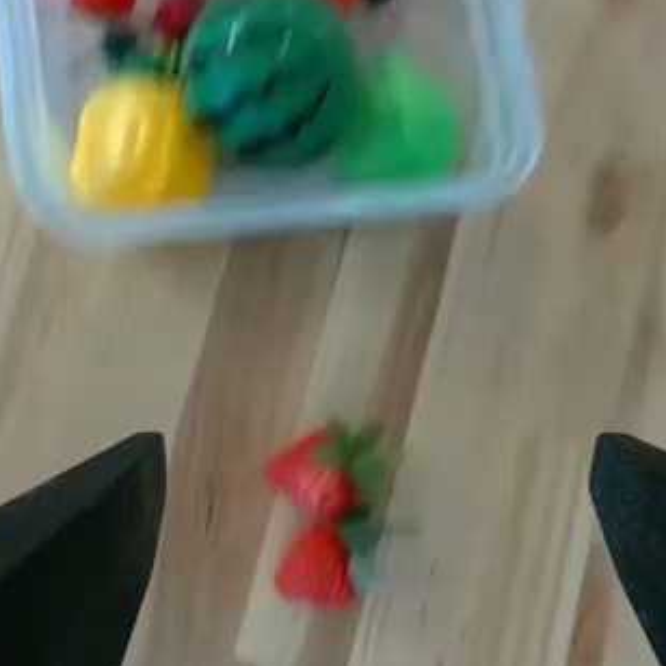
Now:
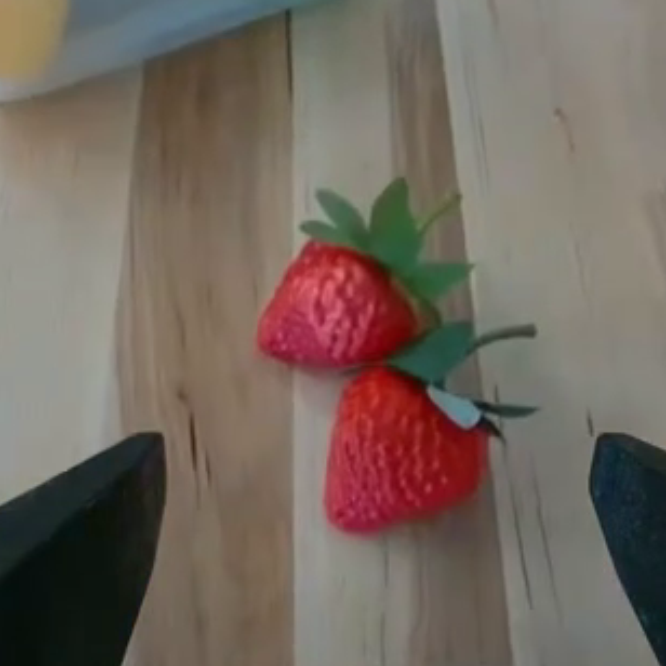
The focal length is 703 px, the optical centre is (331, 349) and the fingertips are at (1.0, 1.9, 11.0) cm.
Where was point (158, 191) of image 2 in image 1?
[227, 330]
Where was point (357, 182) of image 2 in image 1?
[357, 366]
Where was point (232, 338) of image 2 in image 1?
[248, 459]
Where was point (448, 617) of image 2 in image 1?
[320, 647]
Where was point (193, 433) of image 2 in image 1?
[210, 513]
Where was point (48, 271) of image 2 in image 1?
[143, 370]
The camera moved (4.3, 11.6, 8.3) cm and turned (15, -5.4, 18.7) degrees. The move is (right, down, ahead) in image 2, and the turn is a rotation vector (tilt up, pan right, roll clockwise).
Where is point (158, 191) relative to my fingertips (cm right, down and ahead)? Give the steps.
In image 1: (227, 330)
Lens distortion: small
Without the rotation = (227, 330) rotated by (-15, 5.4, -18.7) degrees = (321, 538)
Shift in y = 538 - 191 = 347 px
Pixels from centre = 538 - 349 = 189 px
Depth = (focal length * move down - pixels from centre * move ahead) / shift = (703 * 11.6 - 189 * 8.3) / 347 = (8154.8 - 1568.7) / 347 = 6586.1 / 347 = 19.0 cm
Right of the camera = (x - centre x) * depth / focal length = (158 - 331) * 19.0 / 703 = -4.7 cm
Down from the camera = (y - centre y) * depth / focal length = (191 - 349) * 19.0 / 703 = -4.3 cm
From the fingertips = (right, down, depth) - fingertips = (-4.7, -4.3, 19.0) - (1.0, 1.9, 11.0) = (-5.7, -6.2, 8.0) cm
Between the fingers? no
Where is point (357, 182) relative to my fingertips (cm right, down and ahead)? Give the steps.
In image 1: (357, 366)
Lens distortion: small
Without the rotation = (357, 366) rotated by (-15, 5.4, -18.7) degrees = (461, 532)
Shift in y = 532 - 182 = 350 px
Pixels from centre = 532 - 349 = 183 px
Depth = (focal length * move down - pixels from centre * move ahead) / shift = (703 * 11.6 - 183 * 8.3) / 350 = (8154.8 - 1518.9) / 350 = 6635.9 / 350 = 19.0 cm
Right of the camera = (x - centre x) * depth / focal length = (357 - 331) * 19.0 / 703 = 0.7 cm
Down from the camera = (y - centre y) * depth / focal length = (182 - 349) * 19.0 / 703 = -4.5 cm
From the fingertips = (right, down, depth) - fingertips = (0.7, -4.5, 19.0) - (1.0, 1.9, 11.0) = (-0.3, -6.4, 8.0) cm
Between the fingers? no
